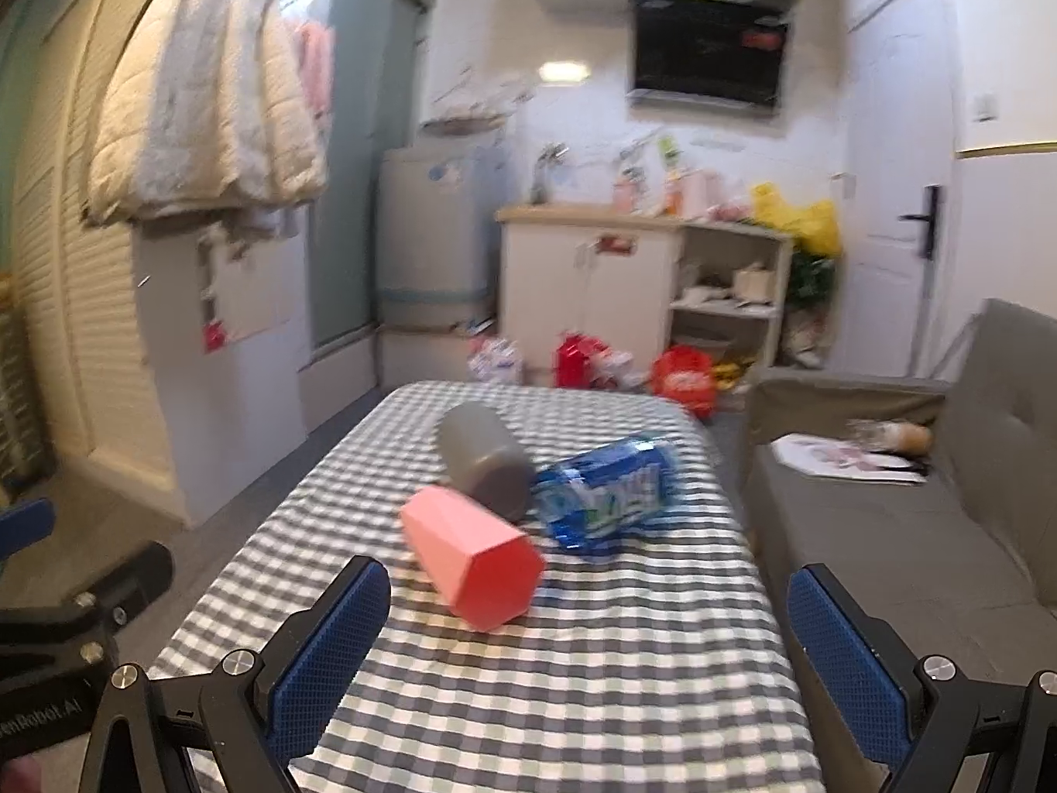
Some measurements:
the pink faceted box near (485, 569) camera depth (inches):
10.0
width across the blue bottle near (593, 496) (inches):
2.5
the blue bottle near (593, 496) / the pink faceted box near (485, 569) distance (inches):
3.7
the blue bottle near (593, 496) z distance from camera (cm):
31.9
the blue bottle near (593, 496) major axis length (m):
0.107
